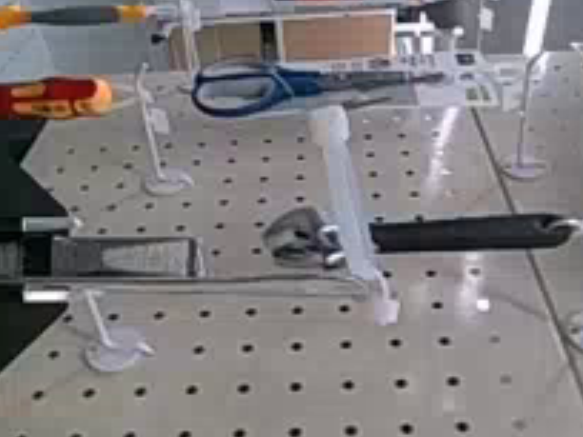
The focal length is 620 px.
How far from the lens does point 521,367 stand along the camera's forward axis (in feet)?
1.103

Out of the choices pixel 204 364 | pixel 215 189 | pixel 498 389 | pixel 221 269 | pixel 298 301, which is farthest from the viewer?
pixel 215 189

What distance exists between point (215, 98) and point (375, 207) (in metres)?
0.139

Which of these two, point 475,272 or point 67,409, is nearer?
point 67,409

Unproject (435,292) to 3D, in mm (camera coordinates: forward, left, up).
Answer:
(386, -92, -47)

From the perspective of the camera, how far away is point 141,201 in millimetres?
486

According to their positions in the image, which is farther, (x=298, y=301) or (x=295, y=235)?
(x=298, y=301)

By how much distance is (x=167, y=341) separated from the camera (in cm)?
37.1

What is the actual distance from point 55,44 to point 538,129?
9.342 ft

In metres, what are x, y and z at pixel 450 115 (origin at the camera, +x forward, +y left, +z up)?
(0.557, -0.143, 0.092)

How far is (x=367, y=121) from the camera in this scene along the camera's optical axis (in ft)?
1.838

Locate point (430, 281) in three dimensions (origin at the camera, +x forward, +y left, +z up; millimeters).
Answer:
(394, -90, -41)

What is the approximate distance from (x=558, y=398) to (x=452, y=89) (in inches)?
8.33

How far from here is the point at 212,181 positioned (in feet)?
1.643

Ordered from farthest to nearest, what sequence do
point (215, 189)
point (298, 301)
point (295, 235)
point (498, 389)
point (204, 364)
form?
point (215, 189), point (298, 301), point (204, 364), point (498, 389), point (295, 235)

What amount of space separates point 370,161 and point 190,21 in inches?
8.90

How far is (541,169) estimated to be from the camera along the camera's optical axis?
1.582 feet

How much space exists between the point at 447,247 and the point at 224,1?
0.382 meters

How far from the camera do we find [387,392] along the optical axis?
0.329m

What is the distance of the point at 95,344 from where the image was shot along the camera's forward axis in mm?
368

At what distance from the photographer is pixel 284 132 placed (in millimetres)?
552

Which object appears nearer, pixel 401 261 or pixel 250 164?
pixel 401 261

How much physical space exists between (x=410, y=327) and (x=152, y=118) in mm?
276
